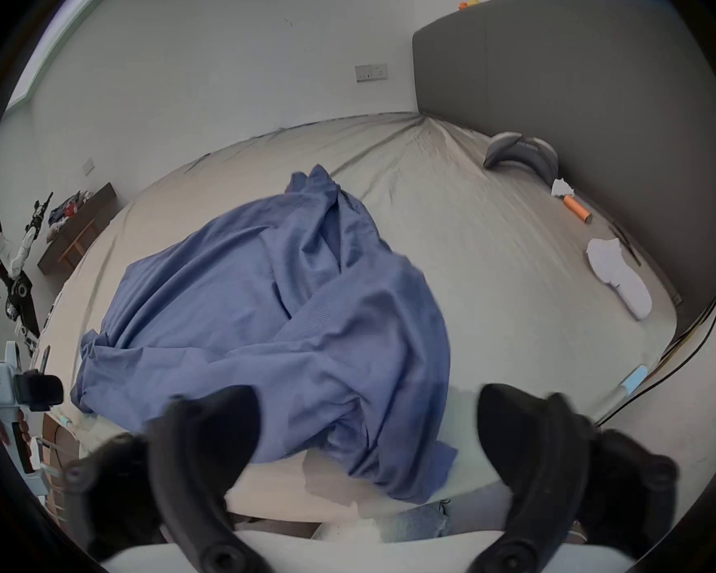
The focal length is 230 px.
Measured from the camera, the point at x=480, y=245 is 0.26 m away.
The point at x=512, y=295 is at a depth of 0.21 m.
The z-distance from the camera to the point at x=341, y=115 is 1.09 m.
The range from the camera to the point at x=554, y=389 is 0.14 m.
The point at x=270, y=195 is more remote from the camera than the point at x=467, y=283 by 0.22 m.
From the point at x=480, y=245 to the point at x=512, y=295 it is 0.08 m.
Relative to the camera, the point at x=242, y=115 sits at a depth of 0.99 m.
